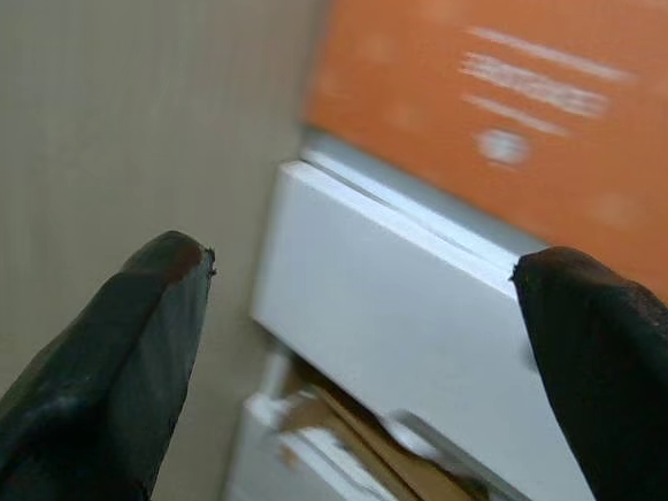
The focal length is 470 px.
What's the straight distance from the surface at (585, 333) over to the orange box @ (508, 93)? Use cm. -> 21.3
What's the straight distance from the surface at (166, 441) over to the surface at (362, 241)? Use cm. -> 25.7
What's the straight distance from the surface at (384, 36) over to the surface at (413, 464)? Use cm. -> 33.4
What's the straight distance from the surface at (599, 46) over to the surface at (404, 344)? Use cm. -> 21.3
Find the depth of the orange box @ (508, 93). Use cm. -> 25.6
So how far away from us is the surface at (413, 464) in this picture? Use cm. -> 39.8
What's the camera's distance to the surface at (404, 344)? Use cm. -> 33.4
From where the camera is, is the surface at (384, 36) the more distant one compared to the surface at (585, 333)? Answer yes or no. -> yes
